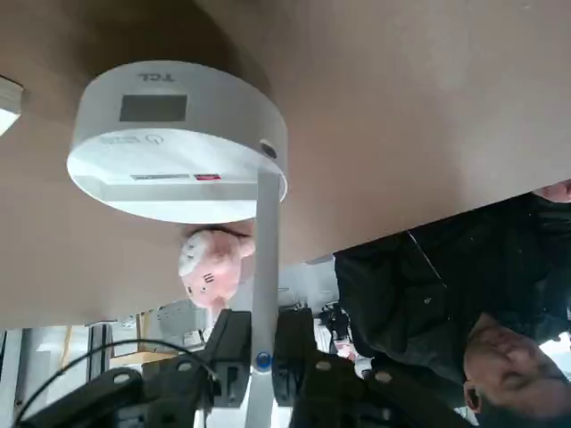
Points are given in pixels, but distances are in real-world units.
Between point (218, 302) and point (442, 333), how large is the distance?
1.515ft

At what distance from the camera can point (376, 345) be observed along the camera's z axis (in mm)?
692

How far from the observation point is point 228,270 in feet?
1.271

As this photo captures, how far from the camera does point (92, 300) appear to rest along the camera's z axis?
648mm

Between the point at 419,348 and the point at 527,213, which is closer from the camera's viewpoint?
the point at 419,348

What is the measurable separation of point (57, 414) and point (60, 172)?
232 mm

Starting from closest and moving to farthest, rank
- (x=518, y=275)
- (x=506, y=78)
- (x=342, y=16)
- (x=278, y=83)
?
1. (x=342, y=16)
2. (x=278, y=83)
3. (x=506, y=78)
4. (x=518, y=275)

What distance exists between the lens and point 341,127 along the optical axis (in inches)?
10.55

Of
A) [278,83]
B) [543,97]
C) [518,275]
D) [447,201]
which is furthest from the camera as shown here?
[518,275]

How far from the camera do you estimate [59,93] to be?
0.195 meters

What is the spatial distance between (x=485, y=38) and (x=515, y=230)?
1.942ft

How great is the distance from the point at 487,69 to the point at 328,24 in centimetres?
12.5

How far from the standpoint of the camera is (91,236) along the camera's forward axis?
0.381m

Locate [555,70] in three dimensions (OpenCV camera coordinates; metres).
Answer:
(0.192, -0.106, 0.246)

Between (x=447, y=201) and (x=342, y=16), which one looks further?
(x=447, y=201)

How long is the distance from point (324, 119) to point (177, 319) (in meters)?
3.268

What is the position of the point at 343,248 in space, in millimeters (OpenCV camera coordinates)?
(94, 52, 592)

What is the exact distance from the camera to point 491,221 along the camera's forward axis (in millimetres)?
683

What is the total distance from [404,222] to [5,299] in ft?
2.104

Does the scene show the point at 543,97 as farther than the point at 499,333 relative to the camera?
No

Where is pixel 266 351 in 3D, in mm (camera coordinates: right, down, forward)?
(-8, 51, 130)

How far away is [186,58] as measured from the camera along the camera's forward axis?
187mm

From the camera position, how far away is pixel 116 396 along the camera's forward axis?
0.090m
